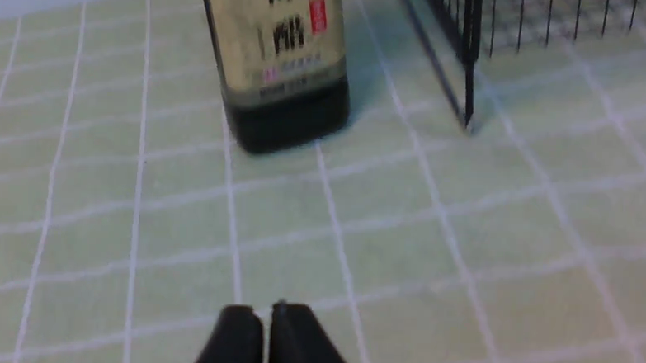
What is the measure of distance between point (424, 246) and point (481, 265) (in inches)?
1.03

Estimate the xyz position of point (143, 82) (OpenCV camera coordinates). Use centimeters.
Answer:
(-11.4, -6.3, 46.5)

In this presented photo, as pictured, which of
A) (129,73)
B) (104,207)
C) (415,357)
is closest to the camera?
(415,357)

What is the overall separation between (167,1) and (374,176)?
0.829 ft

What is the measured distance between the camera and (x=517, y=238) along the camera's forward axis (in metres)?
0.35

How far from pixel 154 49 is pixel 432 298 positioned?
0.898 feet

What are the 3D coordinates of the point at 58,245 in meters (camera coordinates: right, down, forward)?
(-0.130, 0.032, 0.359)

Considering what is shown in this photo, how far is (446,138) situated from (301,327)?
30.8cm

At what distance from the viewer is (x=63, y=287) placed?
338mm

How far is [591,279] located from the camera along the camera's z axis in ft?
1.07

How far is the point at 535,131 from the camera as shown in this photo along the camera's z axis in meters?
0.40

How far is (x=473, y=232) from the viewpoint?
0.35m

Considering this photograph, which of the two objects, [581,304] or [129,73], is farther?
[129,73]

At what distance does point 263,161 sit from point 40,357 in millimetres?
152

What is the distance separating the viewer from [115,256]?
13.83 inches

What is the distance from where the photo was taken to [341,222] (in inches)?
14.18

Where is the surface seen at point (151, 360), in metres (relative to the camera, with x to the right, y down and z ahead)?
(-0.071, 0.074, 0.305)

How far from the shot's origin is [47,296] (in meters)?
0.33

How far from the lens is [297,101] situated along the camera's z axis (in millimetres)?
391

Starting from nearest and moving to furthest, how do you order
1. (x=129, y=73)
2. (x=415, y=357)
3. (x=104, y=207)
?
1. (x=415, y=357)
2. (x=104, y=207)
3. (x=129, y=73)

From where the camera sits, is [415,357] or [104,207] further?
[104,207]

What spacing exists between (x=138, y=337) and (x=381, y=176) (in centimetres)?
14.6

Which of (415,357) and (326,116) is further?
(326,116)
